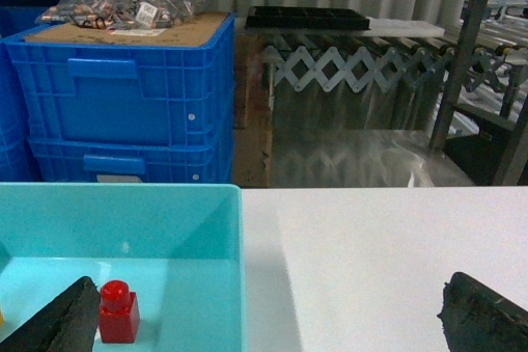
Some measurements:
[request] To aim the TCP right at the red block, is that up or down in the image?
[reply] Looks like down.
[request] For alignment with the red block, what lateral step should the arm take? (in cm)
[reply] 11.0 cm left or so.
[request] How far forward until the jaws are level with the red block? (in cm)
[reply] Something like 18.9 cm.
